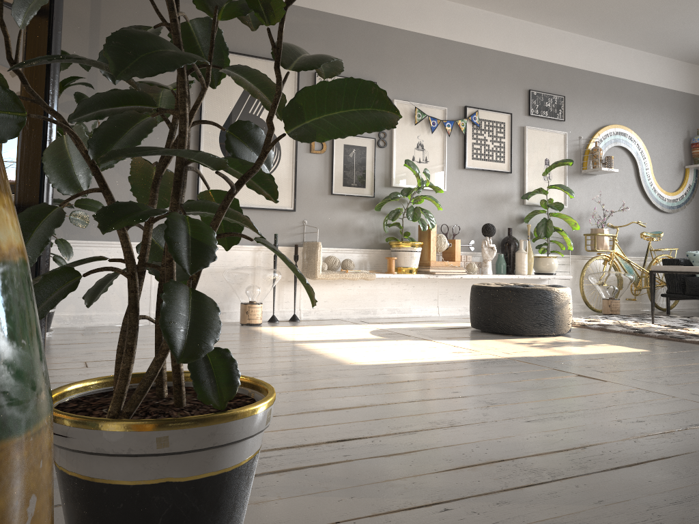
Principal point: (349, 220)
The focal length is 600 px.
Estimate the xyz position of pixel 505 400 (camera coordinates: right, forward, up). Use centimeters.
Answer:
(58, 225, -67)

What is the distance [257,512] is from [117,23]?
13.4 feet

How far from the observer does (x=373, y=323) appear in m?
4.81

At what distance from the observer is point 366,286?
5.25m

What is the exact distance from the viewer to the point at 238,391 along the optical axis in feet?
3.67

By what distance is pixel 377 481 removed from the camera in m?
1.41

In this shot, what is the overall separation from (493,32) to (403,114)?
56.5 inches

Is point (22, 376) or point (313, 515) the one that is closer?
point (22, 376)

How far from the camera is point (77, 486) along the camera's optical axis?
833mm

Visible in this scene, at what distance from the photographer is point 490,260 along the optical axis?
5641 millimetres

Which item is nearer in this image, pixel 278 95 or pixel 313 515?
pixel 278 95

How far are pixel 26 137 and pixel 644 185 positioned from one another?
689 cm

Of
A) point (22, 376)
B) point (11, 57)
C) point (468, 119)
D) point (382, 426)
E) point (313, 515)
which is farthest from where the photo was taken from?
point (468, 119)

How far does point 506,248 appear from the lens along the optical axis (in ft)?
19.0

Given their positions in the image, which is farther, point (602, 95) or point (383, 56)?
point (602, 95)

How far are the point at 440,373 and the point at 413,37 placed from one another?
12.2ft

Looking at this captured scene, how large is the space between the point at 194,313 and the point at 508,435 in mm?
1306

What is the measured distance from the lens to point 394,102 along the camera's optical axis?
5433mm

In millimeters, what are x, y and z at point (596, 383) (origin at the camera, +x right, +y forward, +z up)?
(1065, 2600, -699)

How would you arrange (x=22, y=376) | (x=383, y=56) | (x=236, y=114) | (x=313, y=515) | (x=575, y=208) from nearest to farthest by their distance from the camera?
(x=22, y=376) < (x=313, y=515) < (x=236, y=114) < (x=383, y=56) < (x=575, y=208)

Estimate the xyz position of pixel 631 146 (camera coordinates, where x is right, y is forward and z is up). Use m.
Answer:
(3.18, 6.83, 0.84)

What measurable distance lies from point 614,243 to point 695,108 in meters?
2.48

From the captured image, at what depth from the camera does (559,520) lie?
3.95 feet
